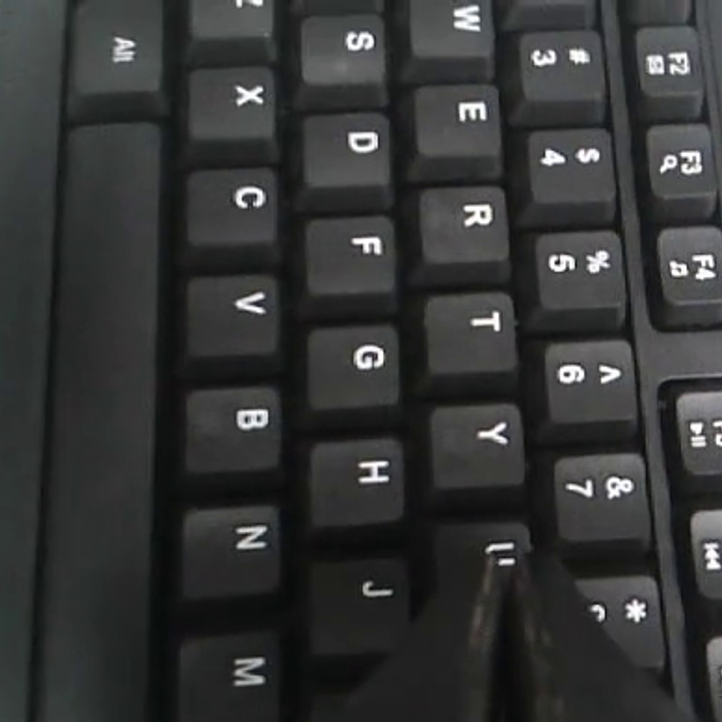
Question: Can you tell whether the key at x=227, y=544 is broader than 1 inch? Write 1 for yes and 0 for no.
Answer: 0

